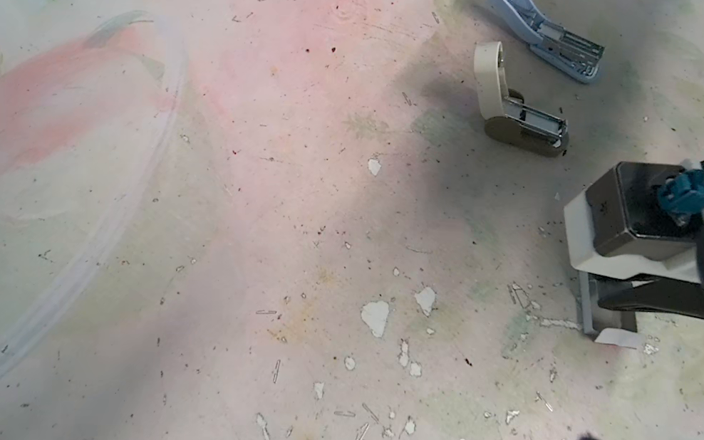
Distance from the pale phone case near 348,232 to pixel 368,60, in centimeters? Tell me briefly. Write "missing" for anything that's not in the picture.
missing

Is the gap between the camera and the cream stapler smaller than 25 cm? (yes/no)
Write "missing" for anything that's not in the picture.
No.

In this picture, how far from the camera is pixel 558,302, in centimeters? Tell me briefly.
33.3 cm, roughly.

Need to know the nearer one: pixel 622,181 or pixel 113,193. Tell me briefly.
The nearer one is pixel 622,181.

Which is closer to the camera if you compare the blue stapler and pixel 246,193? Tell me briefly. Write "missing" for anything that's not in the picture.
I'd say pixel 246,193.

